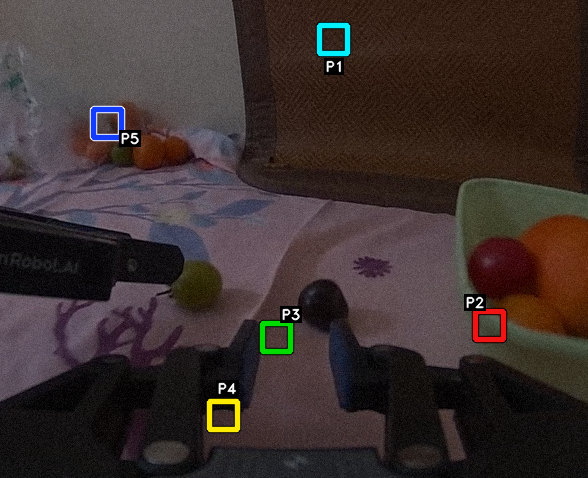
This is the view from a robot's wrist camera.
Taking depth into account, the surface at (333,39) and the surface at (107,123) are 299 mm apart.
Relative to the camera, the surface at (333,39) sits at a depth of 399 mm.
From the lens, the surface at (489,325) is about 142 mm away.
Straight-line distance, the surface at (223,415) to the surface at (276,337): 55 mm.
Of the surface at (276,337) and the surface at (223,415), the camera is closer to the surface at (223,415).
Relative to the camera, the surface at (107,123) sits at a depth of 497 mm.
